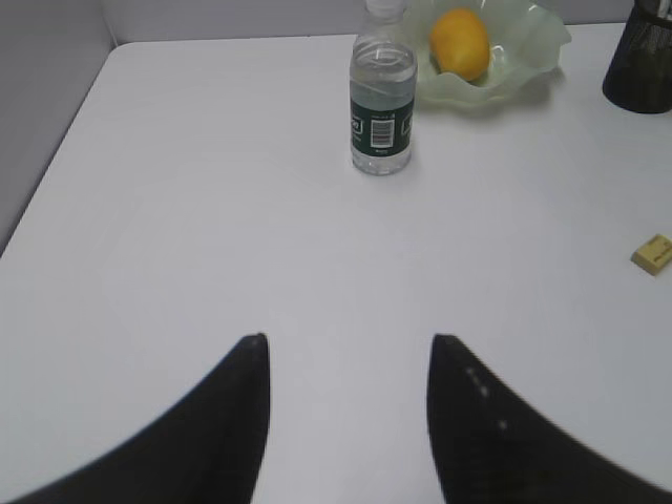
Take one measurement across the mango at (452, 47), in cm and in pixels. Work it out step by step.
True size ~ 7.4 cm
Opposite edges: (428, 47), (490, 47)
Size in the image = 490 - 428 = 62 px
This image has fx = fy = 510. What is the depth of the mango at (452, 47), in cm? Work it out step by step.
Depth = focal length * true size / size in the image = 510 * 7.4 / 62 = 60.9 cm
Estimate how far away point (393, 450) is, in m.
0.331
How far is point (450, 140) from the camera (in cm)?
53.7
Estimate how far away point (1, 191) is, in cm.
46.4
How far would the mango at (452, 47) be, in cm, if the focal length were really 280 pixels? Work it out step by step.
Depth = focal length * true size / size in the image = 280 * 7.4 / 62 = 33.4 cm
